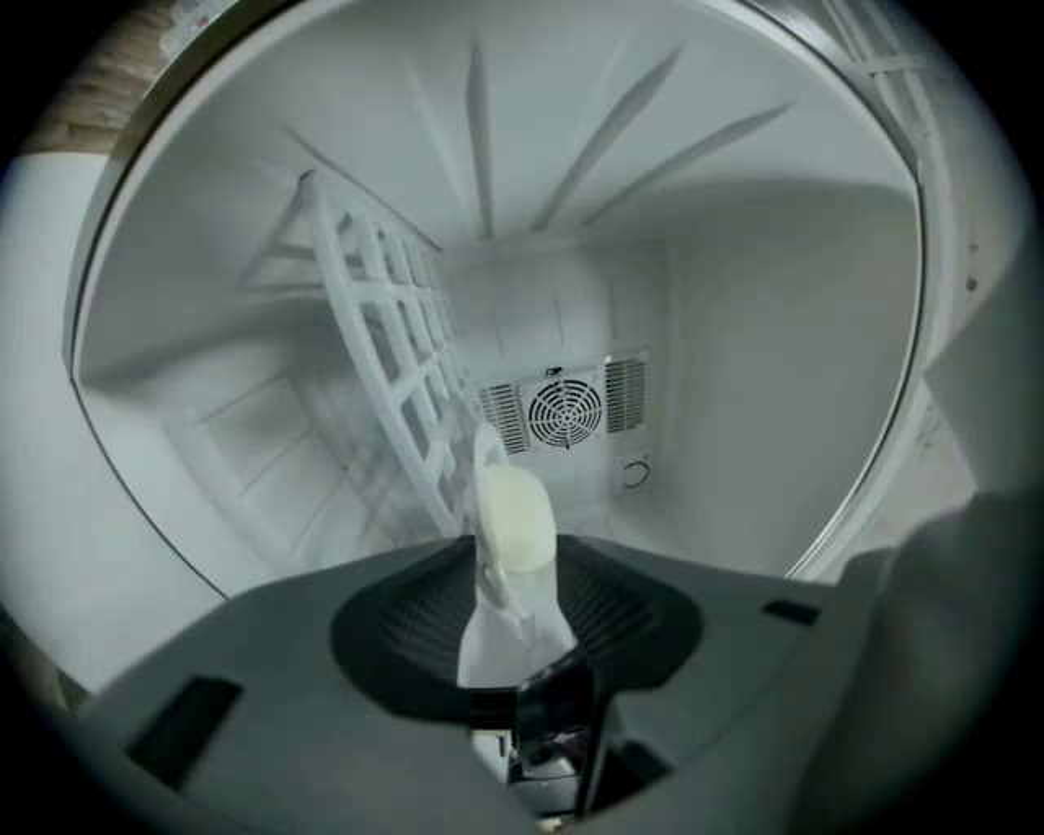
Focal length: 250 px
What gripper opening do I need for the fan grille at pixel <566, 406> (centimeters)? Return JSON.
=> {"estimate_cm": 8.1}
